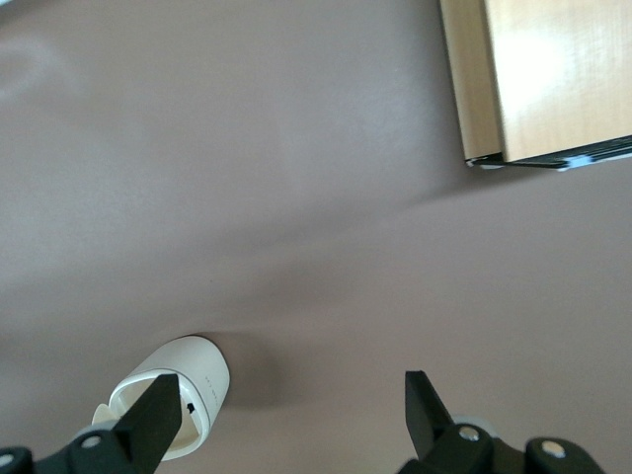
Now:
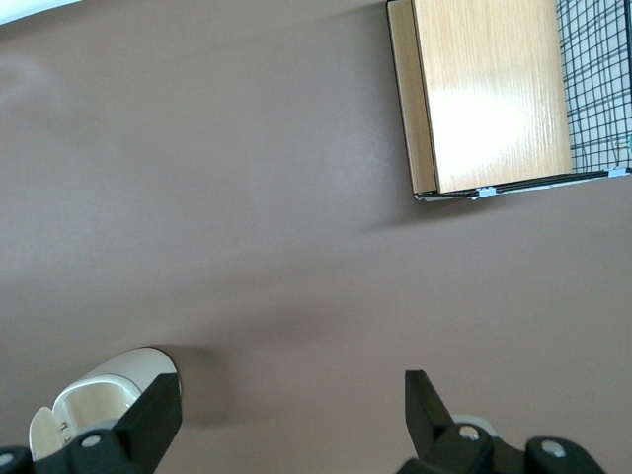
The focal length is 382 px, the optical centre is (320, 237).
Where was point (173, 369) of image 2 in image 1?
[218, 357]
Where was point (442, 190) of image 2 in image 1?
[510, 156]
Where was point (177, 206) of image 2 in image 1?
[209, 190]
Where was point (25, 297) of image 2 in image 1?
[65, 292]
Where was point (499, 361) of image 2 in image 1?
[560, 334]
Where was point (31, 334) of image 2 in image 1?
[76, 327]
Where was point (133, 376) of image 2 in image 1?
[182, 368]
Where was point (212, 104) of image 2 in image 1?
[238, 74]
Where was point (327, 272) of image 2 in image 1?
[373, 249]
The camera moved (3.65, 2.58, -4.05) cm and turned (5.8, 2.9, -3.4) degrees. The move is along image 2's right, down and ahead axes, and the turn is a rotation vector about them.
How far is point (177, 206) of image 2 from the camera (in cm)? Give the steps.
Match in image 1: (209, 190)
Lens distortion: small
With the camera's turn undone = (209, 190) rotated by (-5.8, -2.9, 3.4) degrees = (191, 221)
Disparity in y = 221 - 206 = 15 px
Pixels from centre = 221 - 237 = -16 px
Depth = (focal length * move down - pixels from centre * move ahead) / disparity = (382 * 2.58 - (-16) * (-4.05)) / 15 = (985.56 - 64.8) / 15 = 920.76 / 15 = 61.4 cm
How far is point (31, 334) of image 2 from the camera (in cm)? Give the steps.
Match in image 1: (76, 327)
Lens distortion: small
With the camera's turn undone = (76, 327) rotated by (-5.8, -2.9, 3.4) degrees = (34, 357)
Disparity in y = 357 - 334 = 23 px
Pixels from centre = 357 - 237 = 120 px
Depth = (focal length * move down - pixels from centre * move ahead) / disparity = (382 * 2.58 - 120 * (-4.05)) / 23 = (985.56 - (-486)) / 23 = 1471.56 / 23 = 64.0 cm
